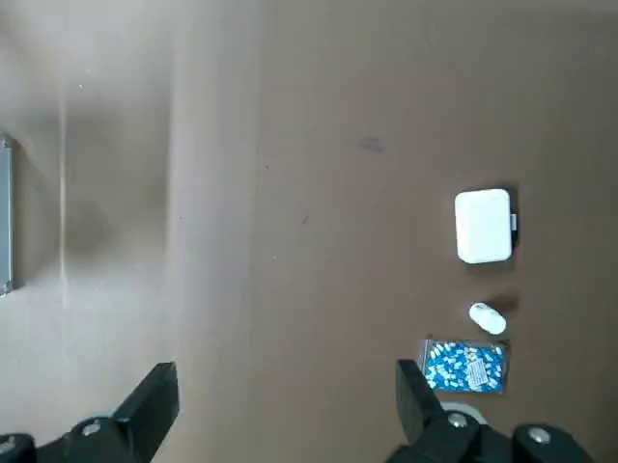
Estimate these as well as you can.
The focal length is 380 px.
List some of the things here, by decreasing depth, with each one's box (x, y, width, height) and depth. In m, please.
1. blue and white packet: [419, 340, 90, 54], 0.605 m
2. white round object: [469, 302, 37, 33], 0.560 m

